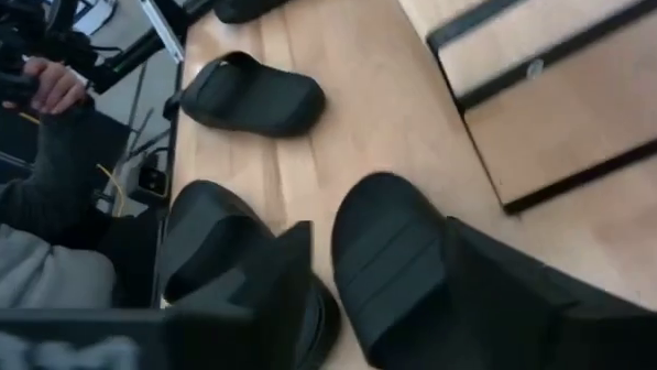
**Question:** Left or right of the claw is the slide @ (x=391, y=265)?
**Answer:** Right

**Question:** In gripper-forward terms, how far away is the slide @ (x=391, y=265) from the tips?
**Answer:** 115 mm

